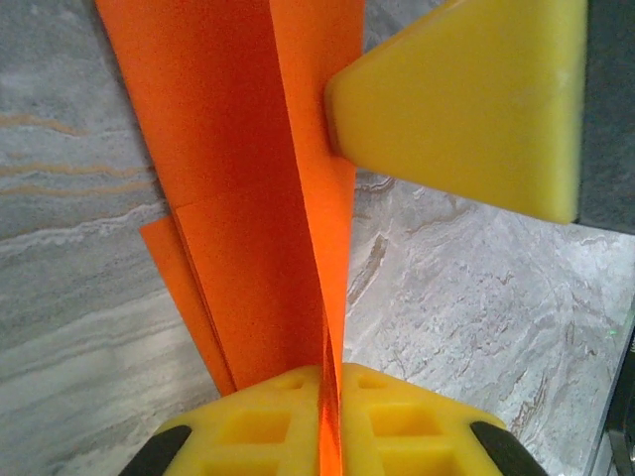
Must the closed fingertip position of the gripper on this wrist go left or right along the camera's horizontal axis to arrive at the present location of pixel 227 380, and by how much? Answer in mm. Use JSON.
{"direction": "left", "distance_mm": 22}

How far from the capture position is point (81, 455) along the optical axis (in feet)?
0.22

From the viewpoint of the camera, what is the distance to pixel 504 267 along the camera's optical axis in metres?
0.17

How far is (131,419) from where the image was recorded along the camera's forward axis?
0.07 m

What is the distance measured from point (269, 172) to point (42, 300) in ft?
0.16

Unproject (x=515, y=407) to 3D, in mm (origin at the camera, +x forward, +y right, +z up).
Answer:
(174, 87, -76)

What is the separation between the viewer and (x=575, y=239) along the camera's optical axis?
0.782 feet

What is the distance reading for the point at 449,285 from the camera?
0.14 m

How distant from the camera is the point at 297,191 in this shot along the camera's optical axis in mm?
90

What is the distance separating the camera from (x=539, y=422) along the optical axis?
19.1 centimetres

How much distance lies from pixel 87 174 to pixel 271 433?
0.189ft

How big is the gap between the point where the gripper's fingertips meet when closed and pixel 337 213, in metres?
0.04

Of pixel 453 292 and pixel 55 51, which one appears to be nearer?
pixel 55 51

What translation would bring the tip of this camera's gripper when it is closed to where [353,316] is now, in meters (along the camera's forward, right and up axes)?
(0.017, 0.008, 0.013)

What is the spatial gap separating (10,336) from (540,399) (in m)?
0.22

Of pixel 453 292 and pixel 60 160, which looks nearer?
pixel 60 160

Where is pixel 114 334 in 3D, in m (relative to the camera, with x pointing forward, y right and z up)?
(0.070, -0.038, -0.017)

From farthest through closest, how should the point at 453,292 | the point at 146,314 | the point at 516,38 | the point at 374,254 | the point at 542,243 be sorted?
the point at 542,243
the point at 453,292
the point at 374,254
the point at 146,314
the point at 516,38

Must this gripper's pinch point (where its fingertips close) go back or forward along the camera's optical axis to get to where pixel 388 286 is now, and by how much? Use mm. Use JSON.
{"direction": "forward", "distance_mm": 28}

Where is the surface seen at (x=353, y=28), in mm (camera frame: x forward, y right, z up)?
(105, 9, 57)

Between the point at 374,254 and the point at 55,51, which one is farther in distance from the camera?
the point at 374,254

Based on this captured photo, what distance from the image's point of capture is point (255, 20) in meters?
0.08

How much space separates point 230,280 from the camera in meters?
0.08

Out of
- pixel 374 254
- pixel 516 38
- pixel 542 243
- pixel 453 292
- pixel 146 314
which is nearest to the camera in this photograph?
pixel 516 38

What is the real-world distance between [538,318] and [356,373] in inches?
6.01

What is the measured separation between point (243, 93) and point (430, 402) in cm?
7.2

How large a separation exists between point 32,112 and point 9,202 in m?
0.01
